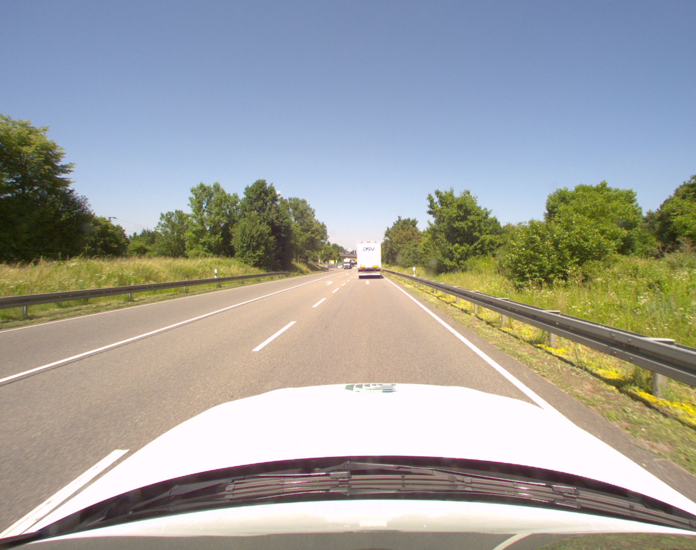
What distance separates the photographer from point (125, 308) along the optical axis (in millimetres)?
12607

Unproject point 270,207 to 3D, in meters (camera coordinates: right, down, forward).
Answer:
(-10.78, -9.44, 45.00)

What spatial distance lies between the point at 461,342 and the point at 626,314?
4.10 metres

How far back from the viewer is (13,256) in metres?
21.5

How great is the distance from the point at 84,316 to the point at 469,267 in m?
21.8

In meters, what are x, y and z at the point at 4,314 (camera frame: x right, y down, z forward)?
(-11.19, 1.26, 11.06)

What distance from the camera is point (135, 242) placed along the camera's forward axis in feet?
272

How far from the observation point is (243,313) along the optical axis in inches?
407

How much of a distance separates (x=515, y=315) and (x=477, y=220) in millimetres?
19967

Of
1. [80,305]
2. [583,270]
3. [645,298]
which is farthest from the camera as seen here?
[80,305]

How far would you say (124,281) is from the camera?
17.3m

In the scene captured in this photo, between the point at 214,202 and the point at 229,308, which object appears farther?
the point at 214,202

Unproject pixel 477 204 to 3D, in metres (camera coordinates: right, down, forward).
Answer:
(10.73, -5.73, 25.23)

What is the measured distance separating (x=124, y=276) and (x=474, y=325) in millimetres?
18308

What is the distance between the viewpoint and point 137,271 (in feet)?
64.6

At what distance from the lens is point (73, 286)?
14.3 m

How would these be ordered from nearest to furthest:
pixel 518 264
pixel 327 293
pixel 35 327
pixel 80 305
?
pixel 35 327, pixel 518 264, pixel 80 305, pixel 327 293

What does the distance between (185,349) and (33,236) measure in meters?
25.4

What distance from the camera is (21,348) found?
651cm

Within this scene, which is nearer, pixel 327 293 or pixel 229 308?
pixel 229 308

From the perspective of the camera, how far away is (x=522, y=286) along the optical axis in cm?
1249

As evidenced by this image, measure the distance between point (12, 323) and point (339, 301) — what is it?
379 inches

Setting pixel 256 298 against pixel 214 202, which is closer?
pixel 256 298
